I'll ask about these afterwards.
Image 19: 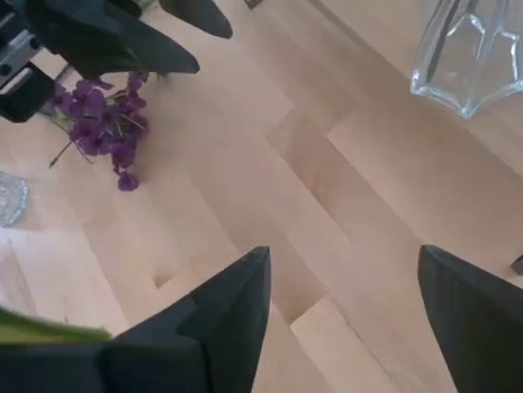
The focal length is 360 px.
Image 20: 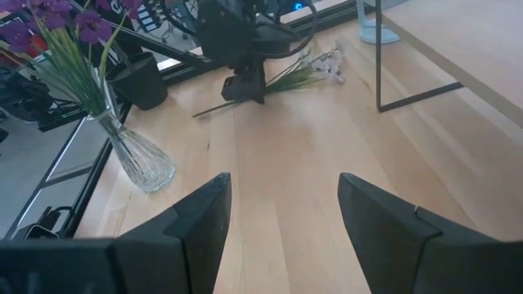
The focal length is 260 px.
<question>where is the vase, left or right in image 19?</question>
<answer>right</answer>
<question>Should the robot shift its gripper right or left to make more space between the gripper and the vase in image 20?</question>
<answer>right</answer>
